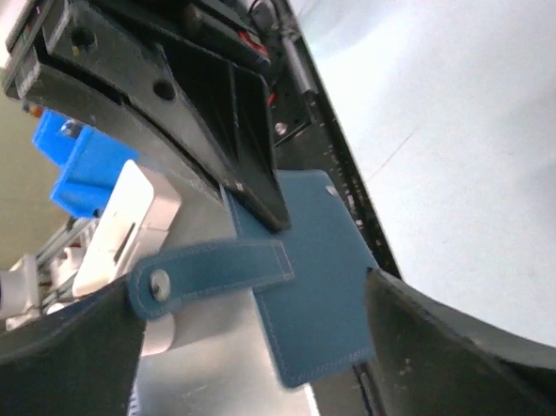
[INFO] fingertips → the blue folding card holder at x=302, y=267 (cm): 4.0
